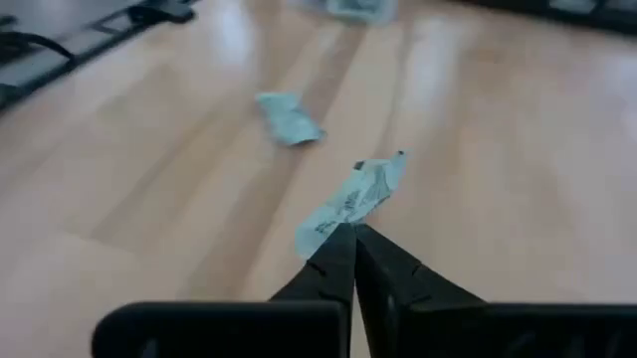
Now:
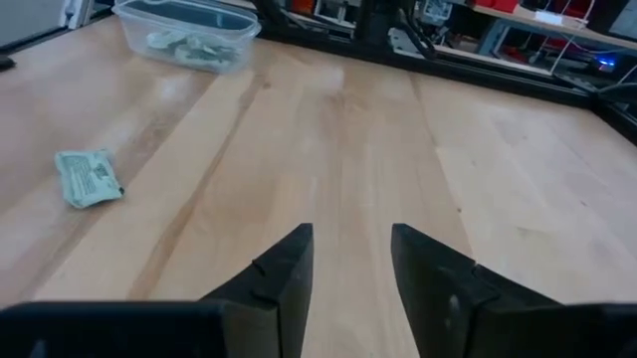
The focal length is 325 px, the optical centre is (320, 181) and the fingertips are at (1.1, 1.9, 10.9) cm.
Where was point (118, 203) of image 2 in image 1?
[318, 144]
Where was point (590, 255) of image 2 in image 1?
out of view
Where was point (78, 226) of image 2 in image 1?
[288, 163]
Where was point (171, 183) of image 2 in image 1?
[358, 129]
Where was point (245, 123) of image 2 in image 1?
[408, 78]
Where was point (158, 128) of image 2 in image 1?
[329, 77]
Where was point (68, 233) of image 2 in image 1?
[282, 169]
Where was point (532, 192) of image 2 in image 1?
out of view
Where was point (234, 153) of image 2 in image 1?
[406, 108]
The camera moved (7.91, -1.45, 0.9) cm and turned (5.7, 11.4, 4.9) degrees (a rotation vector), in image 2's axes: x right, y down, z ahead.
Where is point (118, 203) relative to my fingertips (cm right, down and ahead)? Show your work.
Match in image 1: (318, 144)
Lens distortion: small
Corrected for the turn = (318, 144) rotated by (-5.7, -11.4, -4.9) degrees = (251, 179)
Shift in x = 251 - 118 = 133 px
Pixels from centre = 251 - 320 = -69 px
Depth = (focal length * move right - pixels from centre * move ahead) / shift = (325 * 7.91 - (-69) * 0.9) / 133 = (2570.75 - (-62.1)) / 133 = 2632.85 / 133 = 19.8 cm
Right of the camera = (x - centre x) * depth / focal length = (118 - 320) * 19.8 / 325 = -12.3 cm
Down from the camera = (y - centre y) * depth / focal length = (203 - 181) * 19.8 / 325 = 1.3 cm
From the fingertips = (right, down, depth) - fingertips = (-12.3, 1.3, 19.8) - (1.1, 1.9, 10.9) = (-13.4, -0.6, 8.9) cm
Between the fingers? no
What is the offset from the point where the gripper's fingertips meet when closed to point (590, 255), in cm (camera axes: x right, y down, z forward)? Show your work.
Match in image 1: out of view, so can't triangulate
Depth: about 24.1 cm
Right of the camera: about 20.3 cm
Down from the camera: about 5.5 cm
From the fingertips = (right, down, depth) - fingertips = (20.3, 5.5, 24.1) - (1.1, 1.9, 10.9) = (19.2, 3.6, 13.2) cm
Between the fingers? no
